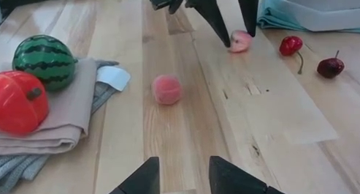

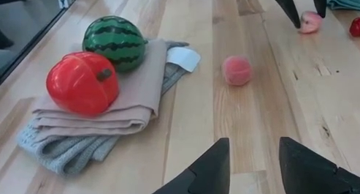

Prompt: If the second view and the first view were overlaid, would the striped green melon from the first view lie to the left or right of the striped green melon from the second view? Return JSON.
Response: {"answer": "left"}

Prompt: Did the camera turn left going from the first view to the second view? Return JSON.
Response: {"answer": "yes"}

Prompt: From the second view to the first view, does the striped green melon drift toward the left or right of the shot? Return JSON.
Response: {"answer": "left"}

